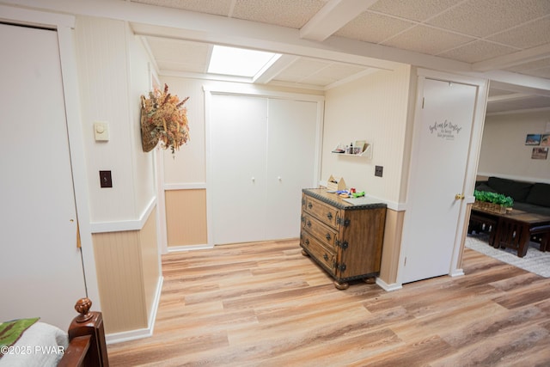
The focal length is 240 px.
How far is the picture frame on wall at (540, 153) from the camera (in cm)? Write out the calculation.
Edges: (531, 153), (548, 153)
Real span: about 31.6 cm
Apparent span = 548 - 531 = 17 px
Depth = focal length * real span / apparent span = 240 * 31.6 / 17 = 446.1 cm
